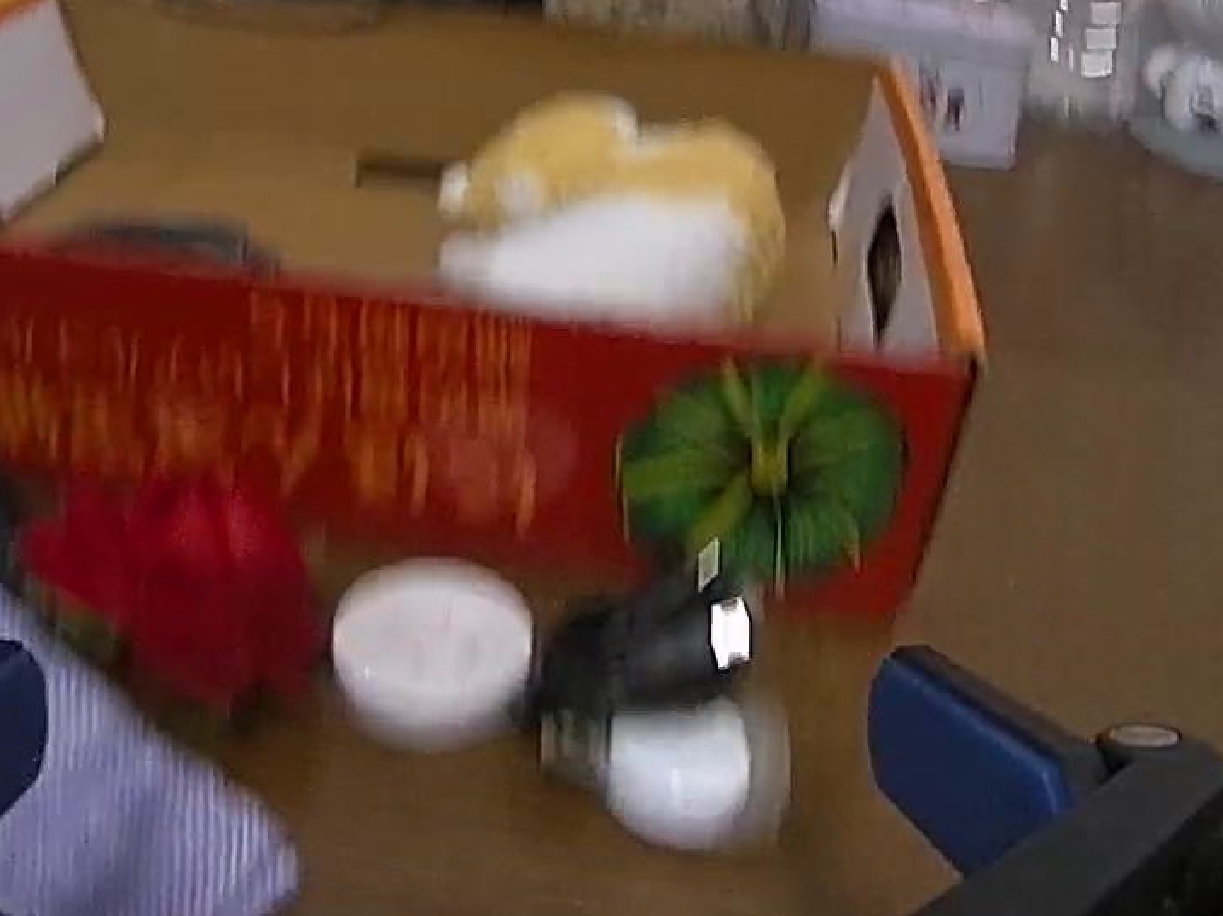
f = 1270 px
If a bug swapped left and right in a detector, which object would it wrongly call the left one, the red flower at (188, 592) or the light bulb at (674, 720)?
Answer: The light bulb
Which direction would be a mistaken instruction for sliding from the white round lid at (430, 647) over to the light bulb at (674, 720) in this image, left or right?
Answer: Left
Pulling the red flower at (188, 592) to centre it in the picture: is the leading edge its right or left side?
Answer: Right
